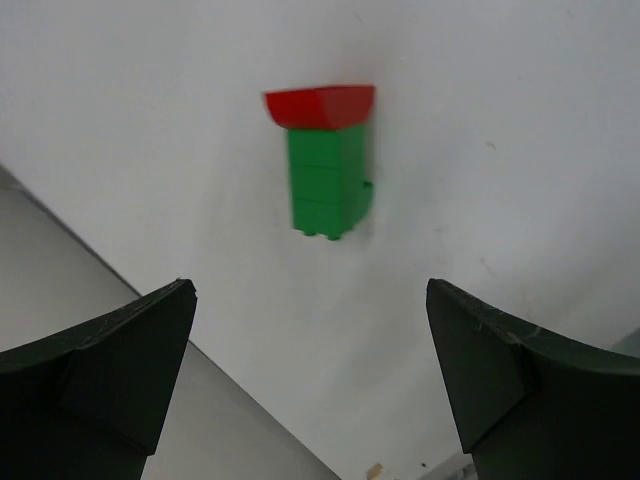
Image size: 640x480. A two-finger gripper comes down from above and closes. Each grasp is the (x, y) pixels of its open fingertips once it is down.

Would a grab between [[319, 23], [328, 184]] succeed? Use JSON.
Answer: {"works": false, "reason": "finger_hits_object"}

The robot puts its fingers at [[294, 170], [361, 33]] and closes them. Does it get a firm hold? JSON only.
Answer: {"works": false, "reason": "slips"}

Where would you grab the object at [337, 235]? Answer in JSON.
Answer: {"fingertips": [[287, 183], [390, 133]]}

